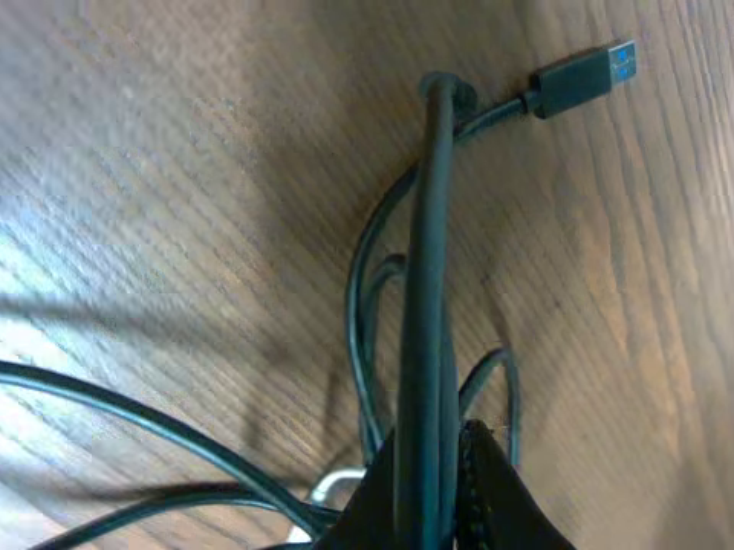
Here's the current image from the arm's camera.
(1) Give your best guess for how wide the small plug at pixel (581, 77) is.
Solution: About 1.5 cm.
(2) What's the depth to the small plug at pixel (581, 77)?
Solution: Somewhere near 16.6 cm.
